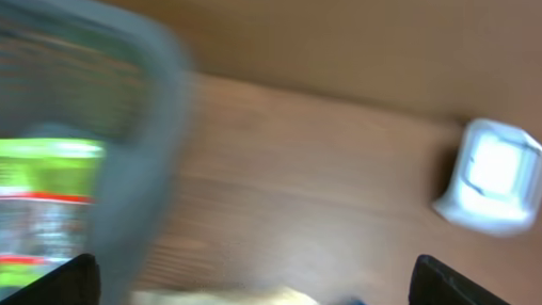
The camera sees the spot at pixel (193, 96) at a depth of 54.5 centimetres.
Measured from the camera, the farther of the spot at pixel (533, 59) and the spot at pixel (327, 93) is the spot at pixel (327, 93).
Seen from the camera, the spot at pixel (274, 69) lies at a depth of 54.0 centimetres.
